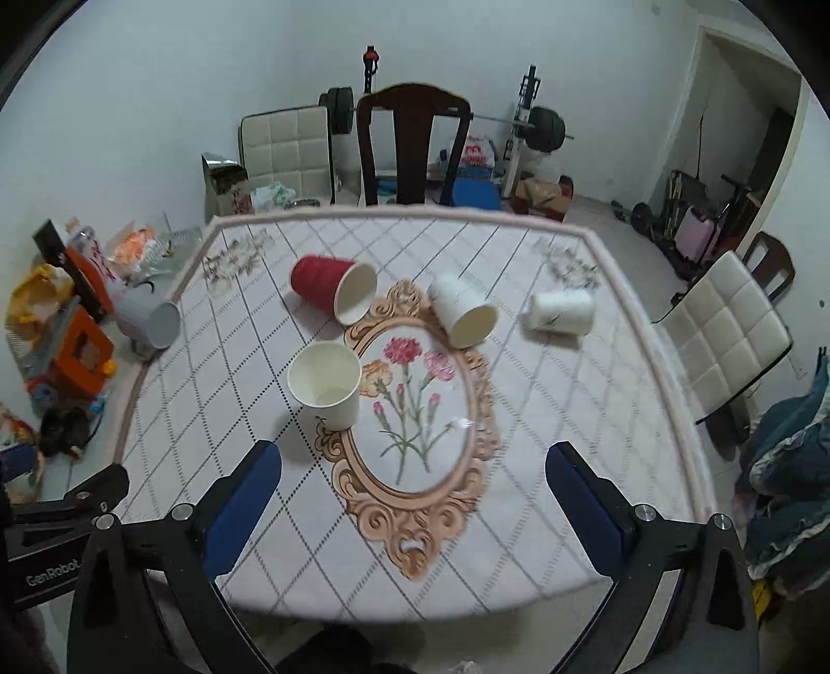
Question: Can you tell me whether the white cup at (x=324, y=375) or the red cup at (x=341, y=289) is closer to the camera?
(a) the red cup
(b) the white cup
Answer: b

